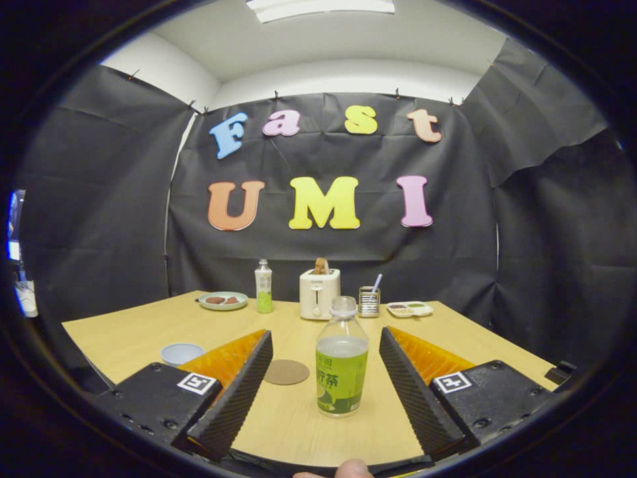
Comparing the pale blue cup @ 181,352 with the small tray @ 409,308, the nearer to the camera is the pale blue cup.
The surface at 418,292 lies at a distance from the metal holder @ 369,301 of about thirty-five centimetres.
The camera is separated from the white toaster @ 319,293 by sixty-two centimetres.
In this image, the metal holder @ 369,301 is behind the round brown coaster @ 287,372 by roughly thirty-four centimetres.
The surface at 342,291 and the small tray @ 409,308 sit about thirty-three centimetres from each other.
Between the surface at 342,291 and the surface at 342,315, the one that comes first in depth is the surface at 342,315.
The straight-line distance between the round brown coaster @ 287,372 and the white toaster @ 319,293 is thirty-three centimetres.
